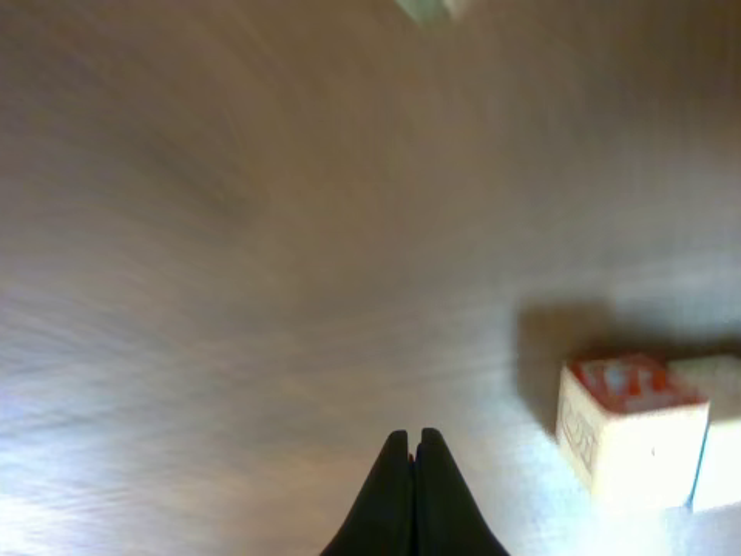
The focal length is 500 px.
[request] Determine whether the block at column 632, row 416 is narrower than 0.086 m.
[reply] yes
